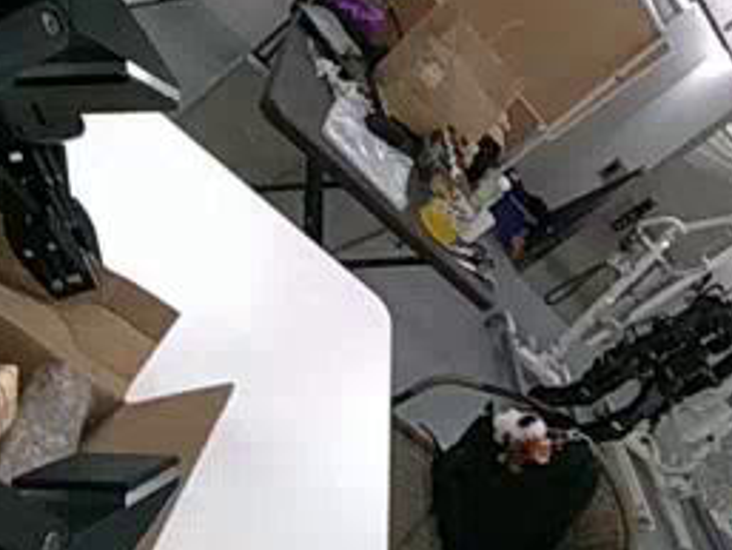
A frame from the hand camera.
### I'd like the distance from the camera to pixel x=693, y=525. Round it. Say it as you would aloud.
fourteen feet

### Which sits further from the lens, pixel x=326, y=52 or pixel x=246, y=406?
pixel x=326, y=52

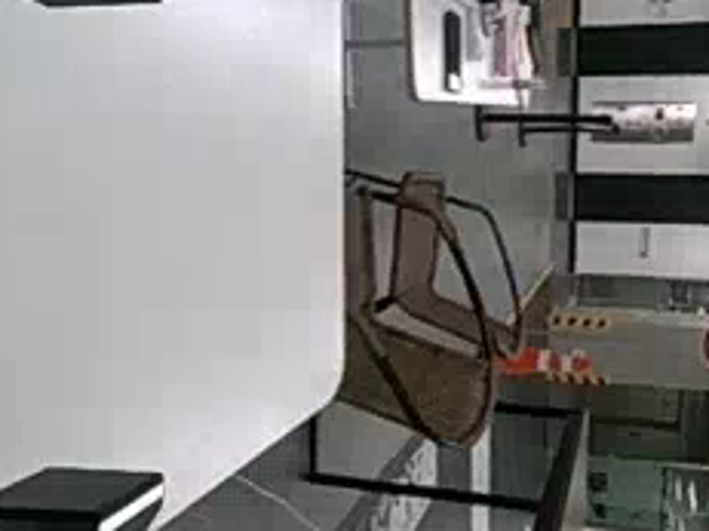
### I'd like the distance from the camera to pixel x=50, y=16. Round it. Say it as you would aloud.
one foot

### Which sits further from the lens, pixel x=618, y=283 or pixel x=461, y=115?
pixel x=618, y=283

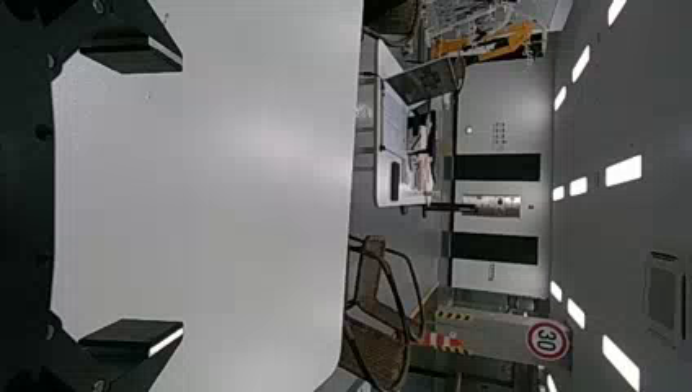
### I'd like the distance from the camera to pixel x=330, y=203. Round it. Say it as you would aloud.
two feet

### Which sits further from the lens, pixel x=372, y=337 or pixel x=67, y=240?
pixel x=372, y=337

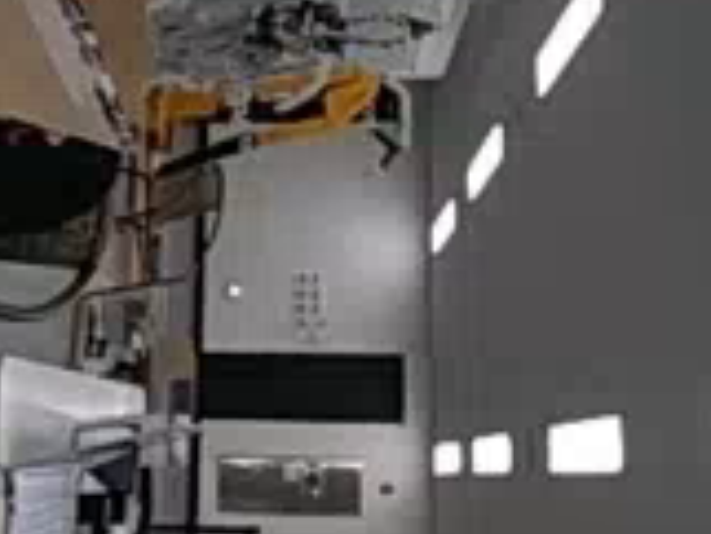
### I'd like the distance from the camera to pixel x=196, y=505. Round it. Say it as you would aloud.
thirty-two feet

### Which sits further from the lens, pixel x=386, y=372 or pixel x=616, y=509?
pixel x=386, y=372

